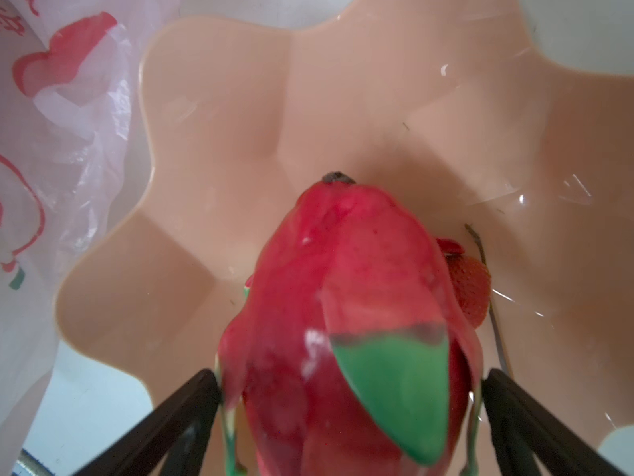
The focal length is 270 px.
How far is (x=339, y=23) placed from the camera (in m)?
0.093

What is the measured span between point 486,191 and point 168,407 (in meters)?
0.148

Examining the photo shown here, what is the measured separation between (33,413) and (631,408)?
0.347m

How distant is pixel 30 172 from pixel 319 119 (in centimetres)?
13.6

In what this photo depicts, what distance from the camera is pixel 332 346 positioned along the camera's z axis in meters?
0.067

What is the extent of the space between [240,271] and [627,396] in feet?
0.632

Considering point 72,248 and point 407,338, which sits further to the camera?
point 72,248

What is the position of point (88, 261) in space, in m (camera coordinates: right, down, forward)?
(-0.084, 0.008, 0.112)

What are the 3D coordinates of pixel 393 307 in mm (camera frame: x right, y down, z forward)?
(20, 17, 68)

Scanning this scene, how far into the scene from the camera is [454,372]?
6.9cm

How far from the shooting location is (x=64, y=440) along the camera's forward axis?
209 mm

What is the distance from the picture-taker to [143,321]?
0.420 ft

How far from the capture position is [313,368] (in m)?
0.070

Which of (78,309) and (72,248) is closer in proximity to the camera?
(78,309)

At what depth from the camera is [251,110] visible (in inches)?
4.38

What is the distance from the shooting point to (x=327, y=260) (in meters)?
0.076

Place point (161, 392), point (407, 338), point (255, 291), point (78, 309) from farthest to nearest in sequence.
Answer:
point (161, 392) > point (78, 309) > point (255, 291) > point (407, 338)

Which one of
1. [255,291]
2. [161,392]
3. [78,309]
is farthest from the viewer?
[161,392]

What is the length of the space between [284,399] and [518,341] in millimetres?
136

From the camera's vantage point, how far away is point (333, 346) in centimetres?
6.7

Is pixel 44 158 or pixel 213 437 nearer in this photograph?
pixel 213 437

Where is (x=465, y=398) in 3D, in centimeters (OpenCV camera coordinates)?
(4.2, 4.2, 7.2)

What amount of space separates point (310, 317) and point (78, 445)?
0.781ft
